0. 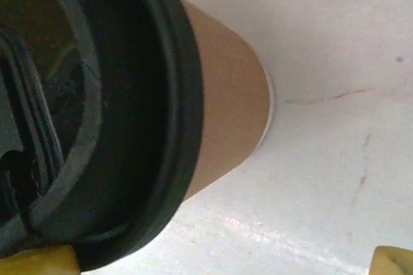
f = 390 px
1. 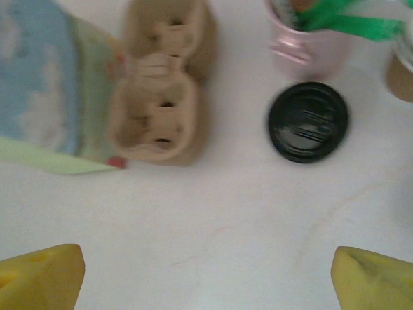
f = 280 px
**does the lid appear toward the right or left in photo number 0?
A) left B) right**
A)

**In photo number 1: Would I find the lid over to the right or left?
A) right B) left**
A)

